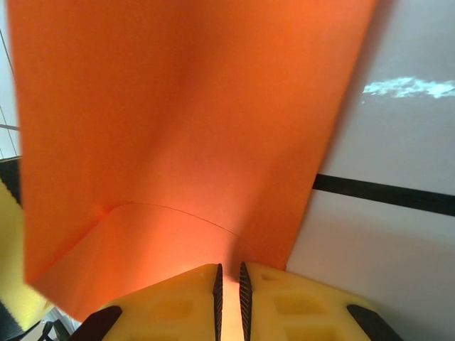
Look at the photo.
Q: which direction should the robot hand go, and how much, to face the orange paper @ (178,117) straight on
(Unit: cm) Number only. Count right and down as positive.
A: -1.8, -4.8
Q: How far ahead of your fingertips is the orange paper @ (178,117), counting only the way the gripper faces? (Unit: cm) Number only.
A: 2.0
